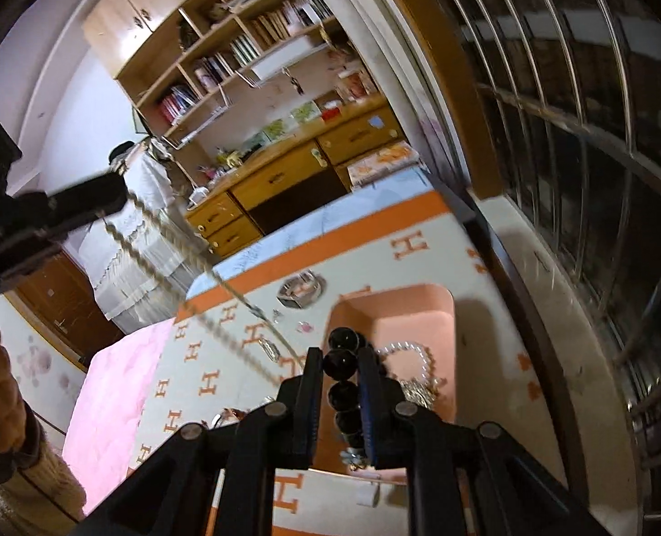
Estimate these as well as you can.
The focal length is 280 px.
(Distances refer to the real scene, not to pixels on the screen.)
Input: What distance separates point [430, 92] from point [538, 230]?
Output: 63.4cm.
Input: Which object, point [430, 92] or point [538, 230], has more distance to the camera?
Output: Point [430, 92].
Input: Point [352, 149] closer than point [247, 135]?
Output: Yes.
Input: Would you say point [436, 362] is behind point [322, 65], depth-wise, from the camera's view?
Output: No.
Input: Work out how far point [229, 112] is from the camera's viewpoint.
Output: 145.9cm.
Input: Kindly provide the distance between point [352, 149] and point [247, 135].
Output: 85.0cm.
